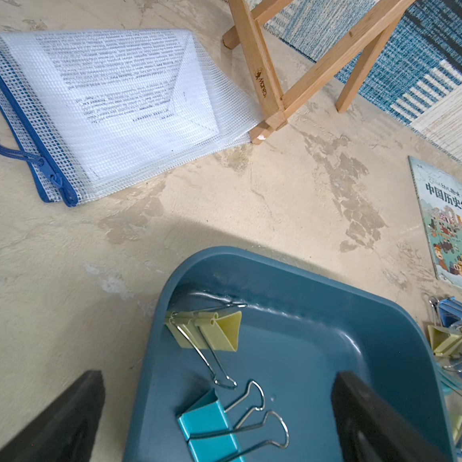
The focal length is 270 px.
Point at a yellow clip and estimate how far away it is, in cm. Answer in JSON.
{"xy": [219, 327], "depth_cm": 16.7}
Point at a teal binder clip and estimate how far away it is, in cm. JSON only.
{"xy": [211, 440], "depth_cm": 17.5}
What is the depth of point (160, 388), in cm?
18.4
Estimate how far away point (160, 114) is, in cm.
27.7
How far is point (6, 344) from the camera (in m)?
0.16
